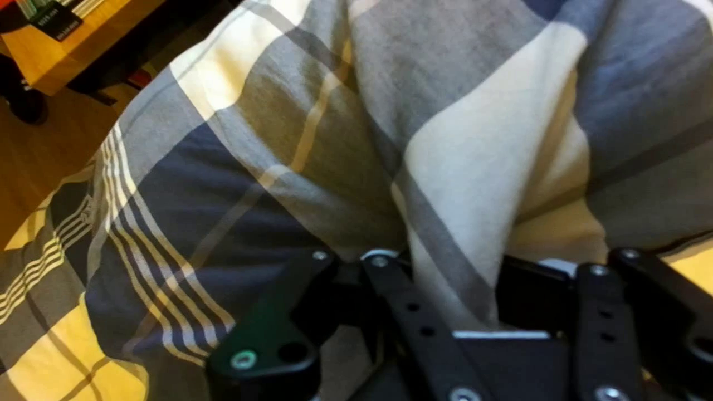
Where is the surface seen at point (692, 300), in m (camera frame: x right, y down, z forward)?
(0.082, 0.024, 0.100)

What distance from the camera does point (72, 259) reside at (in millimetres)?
513

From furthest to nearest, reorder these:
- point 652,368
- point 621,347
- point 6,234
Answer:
point 6,234
point 652,368
point 621,347

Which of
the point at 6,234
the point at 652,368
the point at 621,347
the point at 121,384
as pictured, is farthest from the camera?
the point at 6,234

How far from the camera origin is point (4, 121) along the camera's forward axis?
1415 mm

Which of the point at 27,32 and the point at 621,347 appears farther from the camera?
the point at 27,32

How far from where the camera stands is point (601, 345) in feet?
0.27

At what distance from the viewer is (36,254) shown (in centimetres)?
54.3

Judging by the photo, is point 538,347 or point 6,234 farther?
point 6,234

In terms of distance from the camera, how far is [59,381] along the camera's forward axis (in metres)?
0.50

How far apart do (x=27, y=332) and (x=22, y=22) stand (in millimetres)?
379

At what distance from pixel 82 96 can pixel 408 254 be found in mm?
1593

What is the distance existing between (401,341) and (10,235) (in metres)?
1.69

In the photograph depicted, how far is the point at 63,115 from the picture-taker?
136.6cm

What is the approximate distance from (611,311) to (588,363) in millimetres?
24

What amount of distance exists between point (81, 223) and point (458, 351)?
1.904 feet

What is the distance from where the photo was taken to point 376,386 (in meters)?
0.08

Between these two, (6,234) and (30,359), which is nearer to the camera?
(30,359)

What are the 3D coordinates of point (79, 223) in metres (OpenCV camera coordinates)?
(-0.358, 0.027, 0.524)

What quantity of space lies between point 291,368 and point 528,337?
5.4cm

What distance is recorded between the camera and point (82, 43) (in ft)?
1.56

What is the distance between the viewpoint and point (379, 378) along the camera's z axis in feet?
0.28

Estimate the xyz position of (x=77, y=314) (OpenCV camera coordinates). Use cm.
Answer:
(-34.7, 13.9, 50.3)
